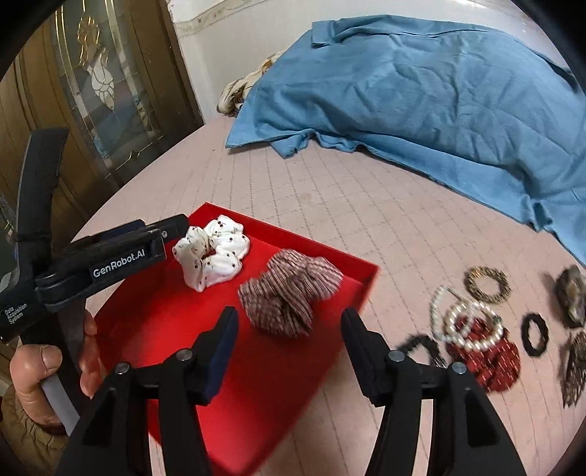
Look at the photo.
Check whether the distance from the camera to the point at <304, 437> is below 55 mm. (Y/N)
N

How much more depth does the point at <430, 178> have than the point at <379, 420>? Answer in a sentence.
Seen from the camera, the point at <430, 178> lies further off than the point at <379, 420> by about 184 mm.

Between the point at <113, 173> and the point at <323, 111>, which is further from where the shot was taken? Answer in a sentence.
Between the point at <323, 111> and the point at <113, 173>, the more distant from the lens is the point at <113, 173>.

